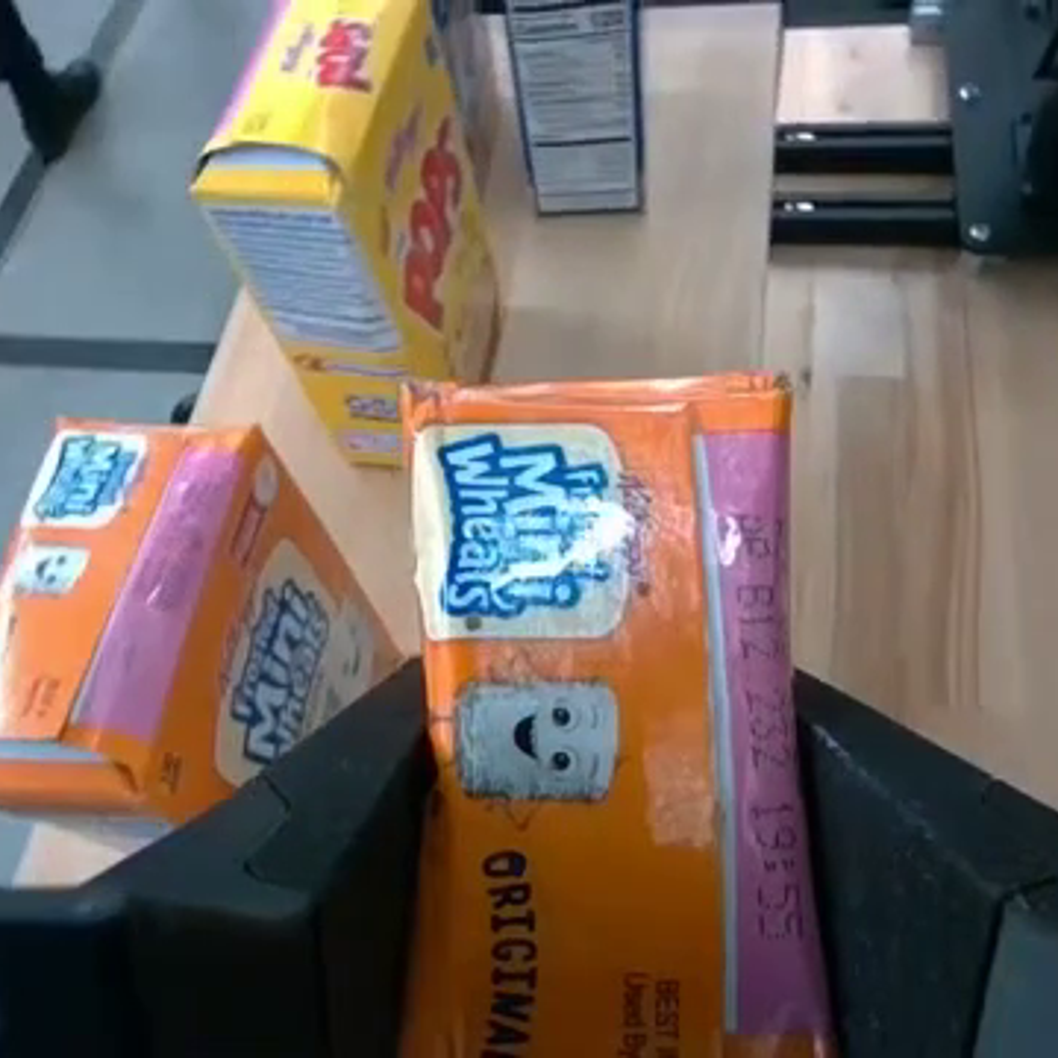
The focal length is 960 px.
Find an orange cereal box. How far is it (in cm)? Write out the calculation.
Pixel: (615, 894)
Edge pixels: (430, 715), (792, 715)
Size in pixels = 792 − 430 = 362 px
Actual size ≈ 3.2 cm
Depth = focal length × actual size ÷ size in pixels = 960 × 3.2 ÷ 362 = 8.5 cm
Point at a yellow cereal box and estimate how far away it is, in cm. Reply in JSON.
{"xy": [333, 180], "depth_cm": 20.5}
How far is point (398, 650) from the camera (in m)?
0.279
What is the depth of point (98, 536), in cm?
16.6
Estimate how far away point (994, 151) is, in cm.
49.8
